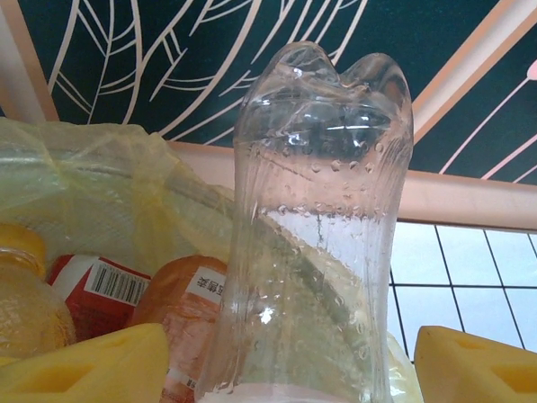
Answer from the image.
- Which way along the image's horizontal axis does the orange label at pixel column 184, row 305 need to go to meet the yellow-green bag at pixel column 99, row 183? Select left or right.
A: left
B: right
- A: left
- To put the yellow-green bag at pixel column 99, row 183 at the red label at pixel column 94, row 291, which way in the frame must it move? Select up or down.
A: down
B: up
- A: down
- Relative to the red label at pixel column 94, row 291, is the gripper positioned on the left or the right in this image?
A: right
B: left
- A: right
- In the photo, compared with the yellow-green bag at pixel column 99, row 183, is the orange label at pixel column 184, row 305 down or up?
A: up
B: down
- B: down
- Would the gripper fingertips overshoot the orange label at pixel column 184, row 305 given a forward move of 110 mm?
A: No
B: Yes
- B: Yes
